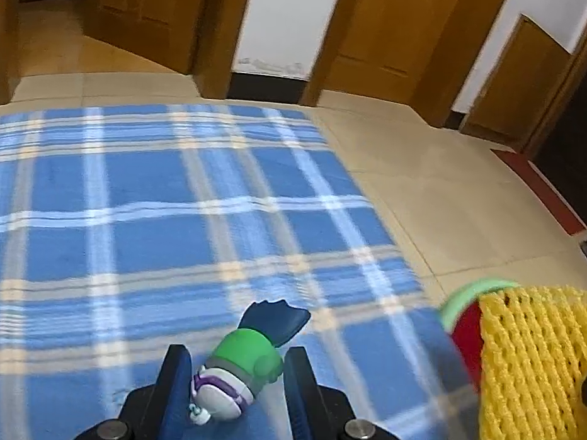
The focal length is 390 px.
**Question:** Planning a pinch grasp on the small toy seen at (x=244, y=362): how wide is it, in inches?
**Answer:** I'd put it at 0.8 inches.

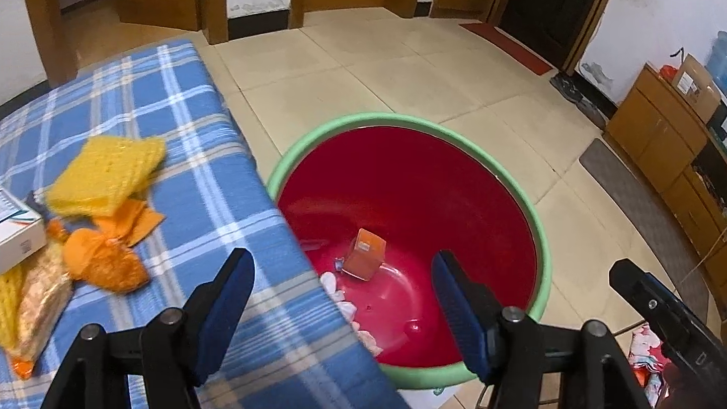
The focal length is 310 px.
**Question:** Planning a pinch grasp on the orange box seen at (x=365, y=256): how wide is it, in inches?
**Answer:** I'd put it at 1.9 inches.

